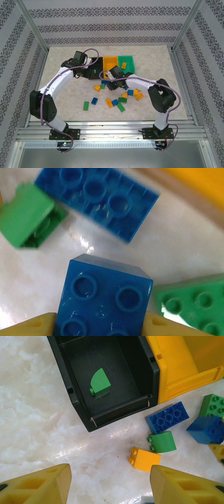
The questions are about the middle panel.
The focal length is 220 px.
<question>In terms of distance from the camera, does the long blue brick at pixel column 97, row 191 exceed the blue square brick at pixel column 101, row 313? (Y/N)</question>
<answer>Y</answer>
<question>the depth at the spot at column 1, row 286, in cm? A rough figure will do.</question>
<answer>It's roughly 14 cm from the lens.</answer>
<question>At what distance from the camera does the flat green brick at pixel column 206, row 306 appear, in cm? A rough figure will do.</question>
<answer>It's roughly 12 cm from the lens.</answer>
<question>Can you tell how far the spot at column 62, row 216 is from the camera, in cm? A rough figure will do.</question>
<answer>Its depth is about 14 cm.</answer>
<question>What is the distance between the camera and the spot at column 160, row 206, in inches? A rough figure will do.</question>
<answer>It's about 6 in away.</answer>
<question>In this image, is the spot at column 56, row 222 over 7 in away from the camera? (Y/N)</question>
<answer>N</answer>
